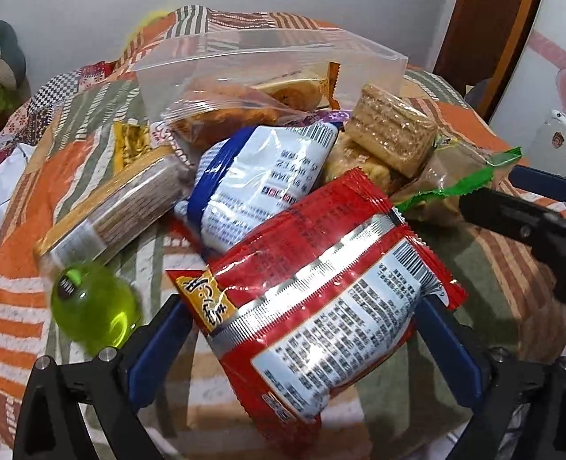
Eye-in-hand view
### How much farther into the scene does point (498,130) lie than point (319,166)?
81.6 centimeters

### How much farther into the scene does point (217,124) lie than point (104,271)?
3.8 centimeters

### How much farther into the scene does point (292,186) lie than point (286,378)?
5.0 centimeters

